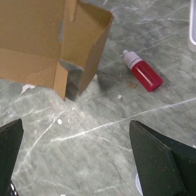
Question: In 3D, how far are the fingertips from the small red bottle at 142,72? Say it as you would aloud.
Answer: Eleven centimetres

